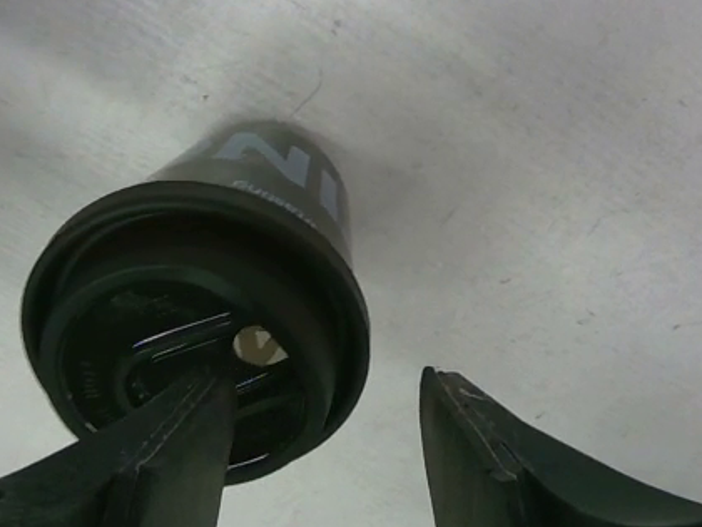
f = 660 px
how far behind the surface at (452, 388), depth-wise, is the surface at (14, 131) in mm? Roughly is fine. Answer: 133
Which lies at the greater depth: the surface at (502, 127) or the surface at (398, 506)? Answer: surface at (398, 506)
Give the 3D distance separating the surface at (430, 387) and the surface at (398, 506). (Unit: mm) Roughly is fine. Answer: 232
How far does the camera sit from the surface at (241, 429) in mm? Roughly is fine. Answer: 169
Tell me how far into the scene the surface at (430, 387) sits, measured from the camera. (Unit: mm) Roughly is fine. Answer: 129
Depth to the surface at (263, 387), please. (Unit: mm) Roughly is fine. Answer: 162
Estimate, in the real 3D scene, the distance from the surface at (263, 387) to the surface at (502, 127). (Unit: mm) Roughly is fine. Answer: 128
What's the as-the-crow-flies distance from the surface at (241, 429) to the surface at (14, 131) in mm? Roughly is fine. Answer: 161
